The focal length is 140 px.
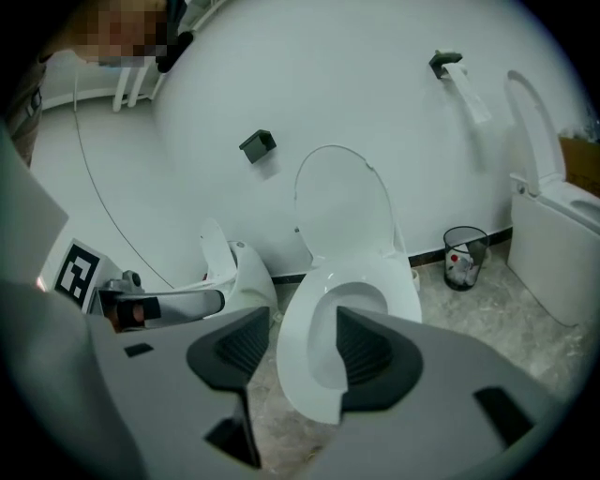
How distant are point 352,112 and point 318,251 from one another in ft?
2.213

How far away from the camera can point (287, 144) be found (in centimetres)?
69.8

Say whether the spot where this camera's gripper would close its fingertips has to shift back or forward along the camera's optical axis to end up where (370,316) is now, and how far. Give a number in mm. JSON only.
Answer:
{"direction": "back", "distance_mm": 23}

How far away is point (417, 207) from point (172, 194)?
1976mm

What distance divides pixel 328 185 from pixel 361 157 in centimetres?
14.2

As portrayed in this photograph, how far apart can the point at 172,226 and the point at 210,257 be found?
673mm

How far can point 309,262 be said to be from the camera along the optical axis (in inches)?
41.06

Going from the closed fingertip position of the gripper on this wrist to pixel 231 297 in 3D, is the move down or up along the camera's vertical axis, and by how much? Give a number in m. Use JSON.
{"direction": "down", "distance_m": 0.249}

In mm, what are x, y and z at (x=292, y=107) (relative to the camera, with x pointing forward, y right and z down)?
(584, -37, -679)

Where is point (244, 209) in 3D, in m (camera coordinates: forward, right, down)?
(1.006, -0.417, -0.206)

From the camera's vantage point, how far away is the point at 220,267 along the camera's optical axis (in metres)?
0.836

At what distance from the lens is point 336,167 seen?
445 millimetres

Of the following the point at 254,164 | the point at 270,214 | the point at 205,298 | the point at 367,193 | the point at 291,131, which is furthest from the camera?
the point at 270,214

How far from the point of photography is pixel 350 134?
57.3cm

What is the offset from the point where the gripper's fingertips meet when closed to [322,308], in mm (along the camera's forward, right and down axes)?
(304, 79, 172)

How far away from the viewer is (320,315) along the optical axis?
15.58 inches

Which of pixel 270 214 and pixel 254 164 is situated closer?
pixel 254 164

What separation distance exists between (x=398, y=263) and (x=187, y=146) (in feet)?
5.285

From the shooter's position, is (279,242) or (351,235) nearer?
(351,235)

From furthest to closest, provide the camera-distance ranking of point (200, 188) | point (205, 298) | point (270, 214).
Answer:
point (200, 188), point (270, 214), point (205, 298)

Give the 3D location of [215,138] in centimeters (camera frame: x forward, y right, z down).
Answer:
(79.9, -60.7, -70.8)

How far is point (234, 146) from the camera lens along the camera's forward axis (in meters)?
0.791

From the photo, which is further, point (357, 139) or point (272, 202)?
point (272, 202)

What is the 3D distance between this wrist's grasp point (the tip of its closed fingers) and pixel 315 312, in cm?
32.8

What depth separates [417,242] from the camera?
0.687 metres

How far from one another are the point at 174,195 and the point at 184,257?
0.633 meters

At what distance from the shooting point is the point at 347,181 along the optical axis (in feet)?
1.449
